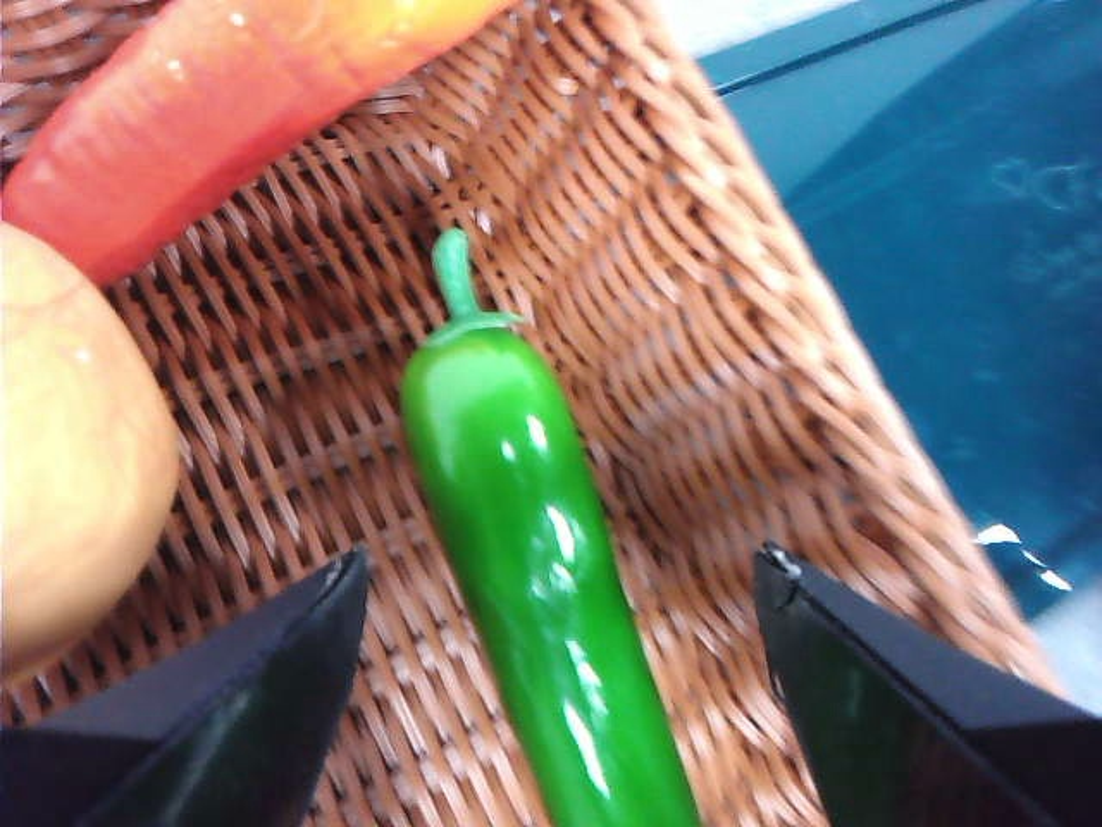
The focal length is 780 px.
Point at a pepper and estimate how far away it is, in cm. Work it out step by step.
Pixel: (491, 435)
Endpoints: (453, 567), (603, 517)
Size in pixels = sqrt((603 - 453)**2 + (567 - 517)**2) = 158 px
Real size ~ 3.0 cm
Distance from the camera = focal length * real size / size in pixels = 780 * 3.0 / 158 = 14.8 cm
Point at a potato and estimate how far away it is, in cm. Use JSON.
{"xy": [90, 460], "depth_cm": 12.0}
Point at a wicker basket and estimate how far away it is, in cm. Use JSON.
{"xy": [617, 207], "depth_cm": 15.8}
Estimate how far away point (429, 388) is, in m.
0.145
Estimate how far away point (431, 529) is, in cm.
17.2
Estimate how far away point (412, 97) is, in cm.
18.2
